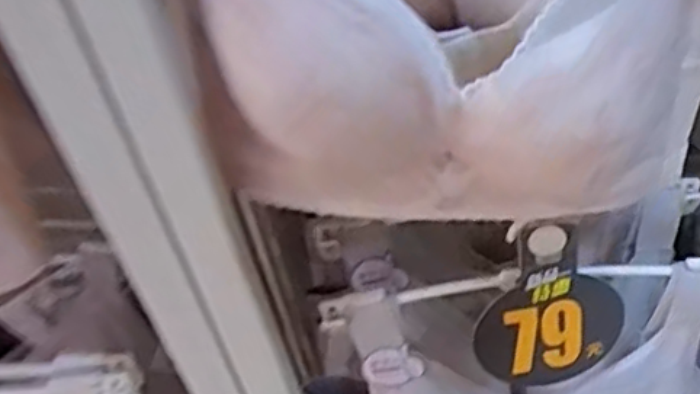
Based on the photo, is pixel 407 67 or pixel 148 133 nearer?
pixel 407 67

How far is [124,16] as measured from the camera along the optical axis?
0.380 metres

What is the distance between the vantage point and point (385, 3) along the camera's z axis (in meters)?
0.343

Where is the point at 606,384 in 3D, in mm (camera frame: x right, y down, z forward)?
(176, 129, 552)

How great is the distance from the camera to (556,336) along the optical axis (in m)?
0.513

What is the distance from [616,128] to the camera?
345 millimetres

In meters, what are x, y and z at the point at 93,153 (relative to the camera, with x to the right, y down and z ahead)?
(-0.106, -0.016, 0.404)

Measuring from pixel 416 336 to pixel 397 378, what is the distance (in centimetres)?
5.4

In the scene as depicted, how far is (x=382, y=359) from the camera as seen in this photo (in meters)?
0.533

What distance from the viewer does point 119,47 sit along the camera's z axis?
15.09 inches

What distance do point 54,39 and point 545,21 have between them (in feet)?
0.617

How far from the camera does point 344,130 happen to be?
1.222 ft

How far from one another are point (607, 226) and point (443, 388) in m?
0.183

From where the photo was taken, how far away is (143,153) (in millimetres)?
417

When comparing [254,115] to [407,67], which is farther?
[254,115]

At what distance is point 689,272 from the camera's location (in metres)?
0.503

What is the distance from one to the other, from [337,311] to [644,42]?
266mm

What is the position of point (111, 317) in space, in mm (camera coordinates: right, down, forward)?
(-159, 86, 628)

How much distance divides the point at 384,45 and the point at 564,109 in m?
0.074
